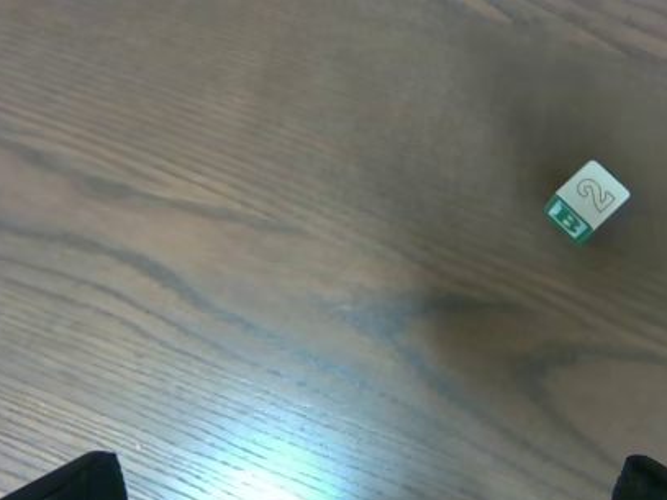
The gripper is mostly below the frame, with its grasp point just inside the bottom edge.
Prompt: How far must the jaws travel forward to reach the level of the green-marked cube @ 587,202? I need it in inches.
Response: roughly 8.6 inches

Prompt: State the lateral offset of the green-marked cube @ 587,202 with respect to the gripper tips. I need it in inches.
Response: right: 4.9 inches

